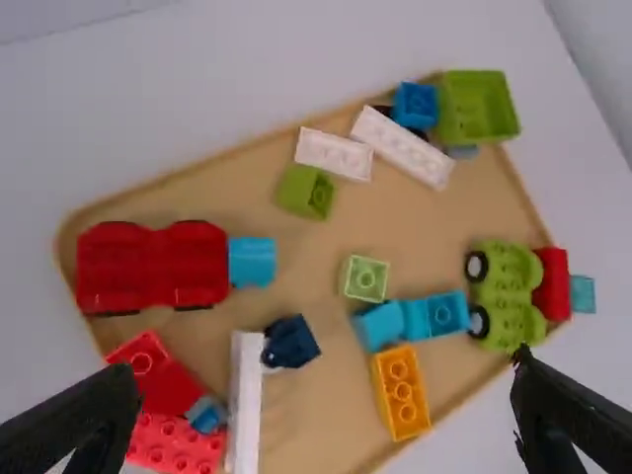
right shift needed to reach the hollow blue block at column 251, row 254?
No
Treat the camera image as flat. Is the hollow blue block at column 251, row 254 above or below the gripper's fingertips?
Above
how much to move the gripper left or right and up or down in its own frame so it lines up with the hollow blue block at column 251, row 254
Left: 51 mm, down: 53 mm
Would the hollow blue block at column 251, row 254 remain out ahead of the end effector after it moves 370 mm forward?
No
